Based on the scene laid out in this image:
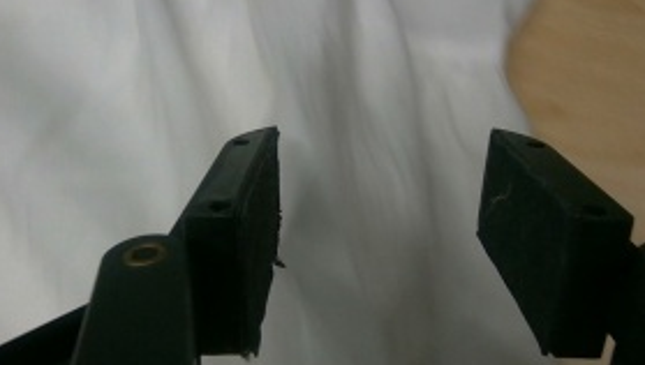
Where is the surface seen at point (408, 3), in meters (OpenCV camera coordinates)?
(0.033, -0.069, 0.189)

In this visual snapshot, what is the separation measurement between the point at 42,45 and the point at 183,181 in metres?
0.094

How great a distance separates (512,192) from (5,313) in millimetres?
156

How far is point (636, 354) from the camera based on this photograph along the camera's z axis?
6.6 centimetres

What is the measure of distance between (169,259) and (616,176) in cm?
14.0

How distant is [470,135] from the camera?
0.519 feet

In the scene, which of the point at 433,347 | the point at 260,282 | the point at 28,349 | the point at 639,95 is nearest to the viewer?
the point at 28,349

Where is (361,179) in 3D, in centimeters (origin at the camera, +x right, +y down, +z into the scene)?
(1.2, -0.1, 15.2)

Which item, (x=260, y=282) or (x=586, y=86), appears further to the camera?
(x=586, y=86)

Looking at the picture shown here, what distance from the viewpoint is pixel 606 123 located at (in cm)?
16.1

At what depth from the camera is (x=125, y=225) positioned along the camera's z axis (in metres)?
0.167

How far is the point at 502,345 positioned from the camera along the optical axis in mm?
119

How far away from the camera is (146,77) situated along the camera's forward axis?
0.184m

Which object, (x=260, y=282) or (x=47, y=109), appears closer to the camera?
(x=260, y=282)

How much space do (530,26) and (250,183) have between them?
0.480 feet

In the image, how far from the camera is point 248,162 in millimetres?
88

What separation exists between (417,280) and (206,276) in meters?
0.073

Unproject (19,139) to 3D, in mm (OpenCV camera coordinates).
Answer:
(-111, -16, 185)

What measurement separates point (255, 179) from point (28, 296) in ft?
0.387

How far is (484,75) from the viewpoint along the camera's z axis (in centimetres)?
16.9

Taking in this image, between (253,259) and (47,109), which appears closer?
(253,259)

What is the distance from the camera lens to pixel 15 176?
0.586 feet

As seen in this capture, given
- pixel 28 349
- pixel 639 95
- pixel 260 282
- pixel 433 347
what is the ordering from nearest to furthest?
pixel 28 349 → pixel 260 282 → pixel 433 347 → pixel 639 95
